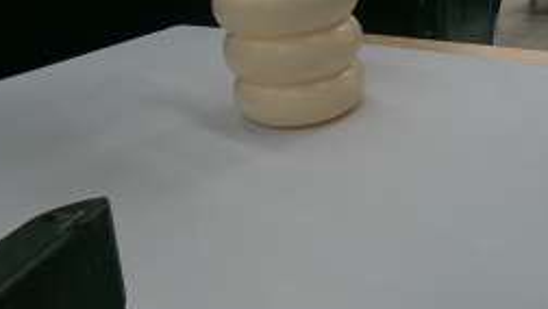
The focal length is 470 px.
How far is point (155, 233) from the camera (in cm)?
25.7
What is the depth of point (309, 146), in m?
0.320
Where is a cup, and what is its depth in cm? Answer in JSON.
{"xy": [294, 48], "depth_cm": 31.4}
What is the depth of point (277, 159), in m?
0.312
